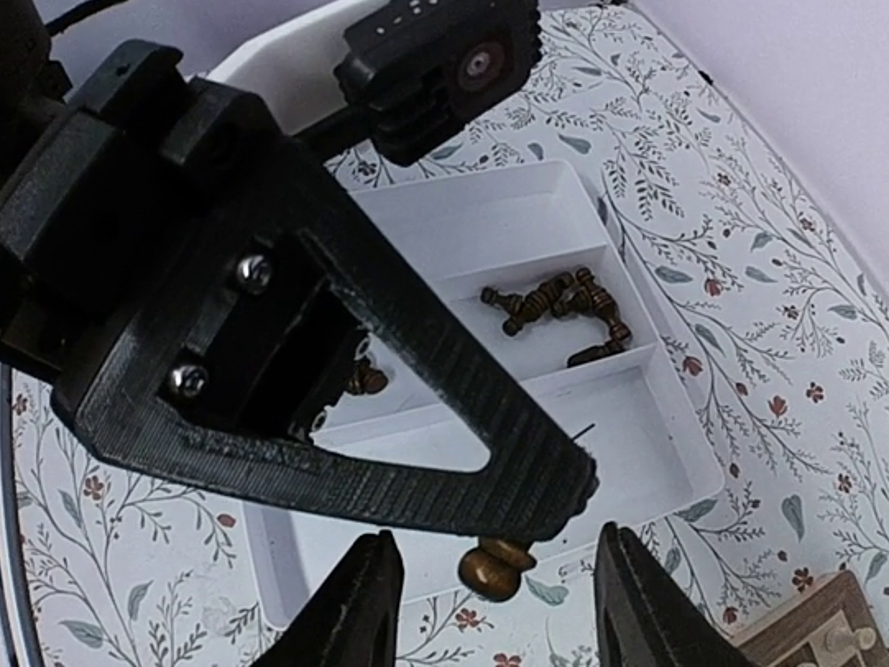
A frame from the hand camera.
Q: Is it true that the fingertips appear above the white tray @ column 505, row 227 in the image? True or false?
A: False.
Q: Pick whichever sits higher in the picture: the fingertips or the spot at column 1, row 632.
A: In the picture, the fingertips appear higher than the spot at column 1, row 632.
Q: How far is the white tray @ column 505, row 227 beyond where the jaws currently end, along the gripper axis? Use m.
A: Something like 0.331 m.
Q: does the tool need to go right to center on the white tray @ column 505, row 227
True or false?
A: True.
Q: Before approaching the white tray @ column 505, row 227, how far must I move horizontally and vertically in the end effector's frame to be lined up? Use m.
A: You'd move 0.014 m to the right and 0.063 m down.
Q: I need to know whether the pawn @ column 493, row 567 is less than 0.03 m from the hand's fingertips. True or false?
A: True.
